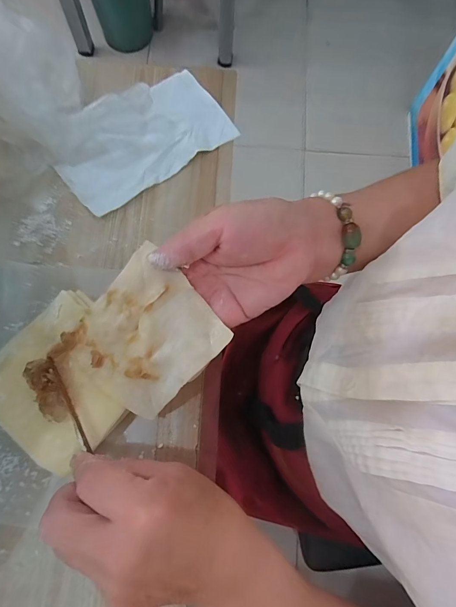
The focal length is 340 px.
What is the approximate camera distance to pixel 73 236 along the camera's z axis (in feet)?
1.000

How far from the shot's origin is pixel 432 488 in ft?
0.568

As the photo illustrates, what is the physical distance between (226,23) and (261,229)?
1599 mm

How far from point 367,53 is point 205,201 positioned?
1511 mm

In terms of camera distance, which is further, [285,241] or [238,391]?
[238,391]

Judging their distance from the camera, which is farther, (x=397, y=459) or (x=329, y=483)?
(x=329, y=483)

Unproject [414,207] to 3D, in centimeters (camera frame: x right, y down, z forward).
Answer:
(14.5, -7.2, 28.3)

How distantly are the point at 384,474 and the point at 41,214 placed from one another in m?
0.336

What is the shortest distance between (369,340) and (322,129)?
57.31 inches

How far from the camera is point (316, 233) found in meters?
0.245

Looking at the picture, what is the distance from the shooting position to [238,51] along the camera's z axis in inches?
55.11

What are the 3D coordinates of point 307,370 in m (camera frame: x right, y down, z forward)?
(0.065, 0.057, 0.279)

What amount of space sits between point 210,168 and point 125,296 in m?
0.164

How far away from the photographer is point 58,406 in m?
0.224

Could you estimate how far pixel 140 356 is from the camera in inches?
9.10

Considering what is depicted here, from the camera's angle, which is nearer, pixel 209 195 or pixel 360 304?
pixel 360 304

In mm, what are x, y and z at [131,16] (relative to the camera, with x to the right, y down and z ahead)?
(-335, -967, 1266)

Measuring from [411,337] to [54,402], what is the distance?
0.756 feet

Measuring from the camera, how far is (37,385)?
0.225m

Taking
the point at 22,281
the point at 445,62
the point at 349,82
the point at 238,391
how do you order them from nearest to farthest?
the point at 22,281 < the point at 238,391 < the point at 445,62 < the point at 349,82

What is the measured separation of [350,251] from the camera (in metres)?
0.260

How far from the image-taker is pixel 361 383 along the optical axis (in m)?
0.231

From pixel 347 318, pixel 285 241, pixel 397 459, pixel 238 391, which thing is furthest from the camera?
pixel 238 391
